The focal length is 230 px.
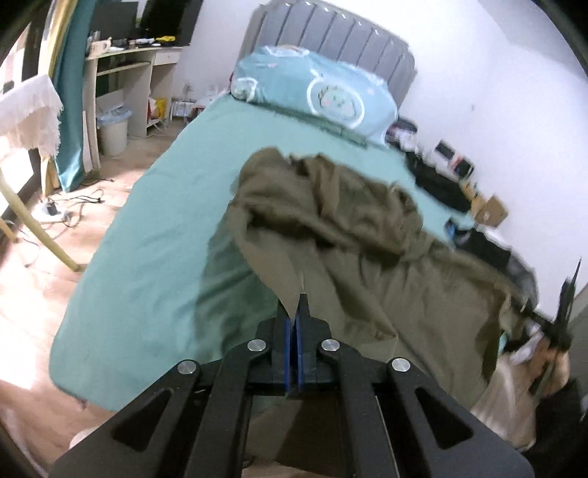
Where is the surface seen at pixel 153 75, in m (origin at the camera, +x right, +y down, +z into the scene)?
(-1.036, -1.235, 1.125)

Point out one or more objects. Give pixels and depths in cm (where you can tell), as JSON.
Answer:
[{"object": "bin", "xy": [111, 128], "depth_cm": 90.4}, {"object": "desk", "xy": [124, 70]}, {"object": "sheet", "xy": [154, 235], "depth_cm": 30.7}]

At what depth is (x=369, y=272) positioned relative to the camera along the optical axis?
393mm

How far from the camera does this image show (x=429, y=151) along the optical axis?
6.692ft

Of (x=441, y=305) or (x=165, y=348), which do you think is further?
(x=441, y=305)

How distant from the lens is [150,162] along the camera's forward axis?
1.107 metres

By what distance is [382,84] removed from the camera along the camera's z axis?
1.142 m

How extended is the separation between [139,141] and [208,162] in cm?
123.4

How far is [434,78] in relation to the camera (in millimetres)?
1403

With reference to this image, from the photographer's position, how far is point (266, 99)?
942 millimetres

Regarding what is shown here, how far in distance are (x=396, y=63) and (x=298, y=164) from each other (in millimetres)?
1787

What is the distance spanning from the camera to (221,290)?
28.9 centimetres

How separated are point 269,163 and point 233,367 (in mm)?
417

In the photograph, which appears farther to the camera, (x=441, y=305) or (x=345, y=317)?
(x=441, y=305)

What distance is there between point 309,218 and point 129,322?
30.8 centimetres

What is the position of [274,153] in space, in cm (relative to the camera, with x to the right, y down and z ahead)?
(-3.5, -18.2, 45.4)

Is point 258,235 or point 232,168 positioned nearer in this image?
point 258,235

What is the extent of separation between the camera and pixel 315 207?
1.332 ft
